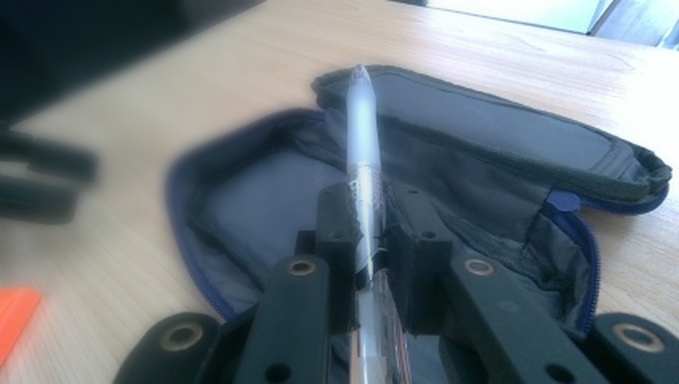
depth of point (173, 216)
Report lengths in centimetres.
18.0
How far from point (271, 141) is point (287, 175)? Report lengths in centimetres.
3.2
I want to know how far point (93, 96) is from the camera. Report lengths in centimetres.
36.8
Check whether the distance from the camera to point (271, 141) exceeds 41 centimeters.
no
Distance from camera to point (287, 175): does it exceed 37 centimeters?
no
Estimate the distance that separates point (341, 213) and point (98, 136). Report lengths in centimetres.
32.2
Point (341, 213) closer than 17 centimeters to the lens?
yes
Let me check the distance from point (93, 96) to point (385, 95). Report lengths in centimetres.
31.8
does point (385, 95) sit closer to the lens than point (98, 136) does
yes
